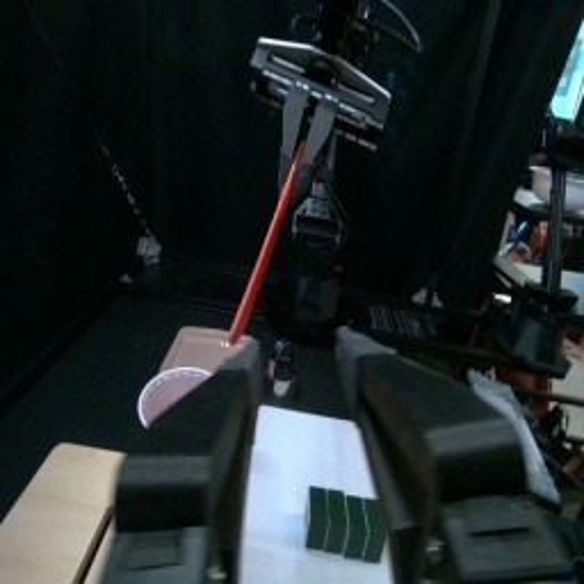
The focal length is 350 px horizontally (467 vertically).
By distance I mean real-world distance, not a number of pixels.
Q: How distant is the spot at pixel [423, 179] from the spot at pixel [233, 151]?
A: 49.2 centimeters
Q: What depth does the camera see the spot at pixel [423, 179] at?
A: 90.7 centimeters
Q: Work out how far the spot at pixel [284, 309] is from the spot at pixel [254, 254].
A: 26.0 centimeters
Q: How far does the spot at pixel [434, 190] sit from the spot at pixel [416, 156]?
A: 8.5 centimeters
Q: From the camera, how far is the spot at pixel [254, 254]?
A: 98.5 centimeters
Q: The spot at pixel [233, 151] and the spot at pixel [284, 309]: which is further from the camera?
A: the spot at pixel [233, 151]
